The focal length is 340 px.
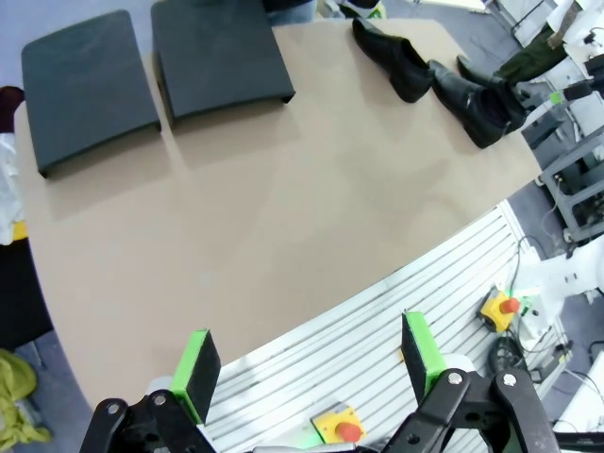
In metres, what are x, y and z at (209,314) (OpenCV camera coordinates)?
(-0.140, 0.121, 0.481)

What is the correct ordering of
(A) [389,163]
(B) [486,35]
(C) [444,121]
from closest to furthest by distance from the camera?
(A) [389,163]
(C) [444,121]
(B) [486,35]

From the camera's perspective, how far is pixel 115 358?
1.376 ft

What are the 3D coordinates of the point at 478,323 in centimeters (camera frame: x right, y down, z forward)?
(43.8, 23.0, 77.5)

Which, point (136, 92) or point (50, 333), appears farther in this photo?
point (50, 333)

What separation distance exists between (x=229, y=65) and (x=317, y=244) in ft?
1.114

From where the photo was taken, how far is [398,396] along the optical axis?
663 mm

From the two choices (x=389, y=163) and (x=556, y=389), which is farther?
(x=556, y=389)

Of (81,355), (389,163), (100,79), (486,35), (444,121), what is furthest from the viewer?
(486,35)

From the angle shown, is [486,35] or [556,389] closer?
[556,389]

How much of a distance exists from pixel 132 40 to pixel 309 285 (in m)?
0.509

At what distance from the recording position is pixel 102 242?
0.462 metres

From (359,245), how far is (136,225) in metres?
0.368

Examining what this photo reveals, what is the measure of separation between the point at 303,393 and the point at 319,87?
2.013 feet

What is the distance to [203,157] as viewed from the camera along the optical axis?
551mm

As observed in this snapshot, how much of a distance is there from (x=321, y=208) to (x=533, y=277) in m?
0.629

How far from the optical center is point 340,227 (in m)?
0.585

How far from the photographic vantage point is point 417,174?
0.675m

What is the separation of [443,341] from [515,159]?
0.525 meters

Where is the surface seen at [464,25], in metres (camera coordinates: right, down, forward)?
(1.543, -1.991, 2.645)

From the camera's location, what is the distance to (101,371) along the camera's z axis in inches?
16.02

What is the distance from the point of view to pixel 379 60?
720 millimetres

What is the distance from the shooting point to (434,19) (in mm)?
2484
